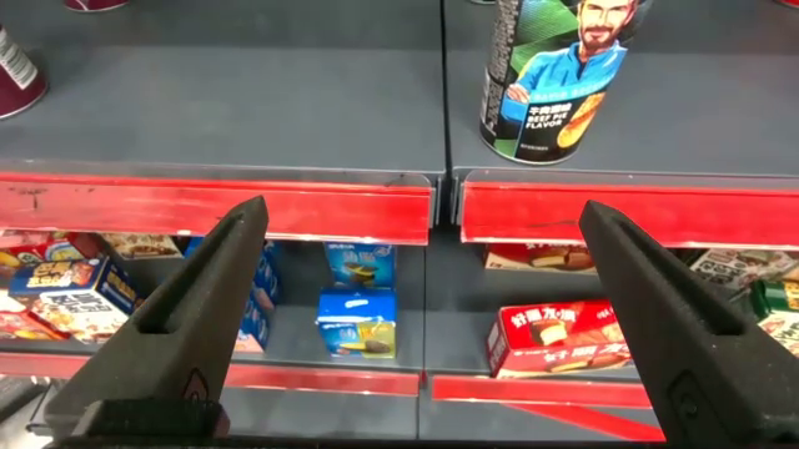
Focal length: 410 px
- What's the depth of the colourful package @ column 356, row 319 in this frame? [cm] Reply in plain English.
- The estimated depth of the colourful package @ column 356, row 319 from the camera is 50.7 cm.
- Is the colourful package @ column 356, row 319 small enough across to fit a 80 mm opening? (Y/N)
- N
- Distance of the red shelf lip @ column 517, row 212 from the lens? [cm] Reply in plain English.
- From the lens, the red shelf lip @ column 517, row 212 is about 27.0 cm away.
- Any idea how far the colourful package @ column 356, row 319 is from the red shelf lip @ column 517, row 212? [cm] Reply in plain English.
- Going straight from the colourful package @ column 356, row 319 to the red shelf lip @ column 517, row 212 covers 29.9 cm.
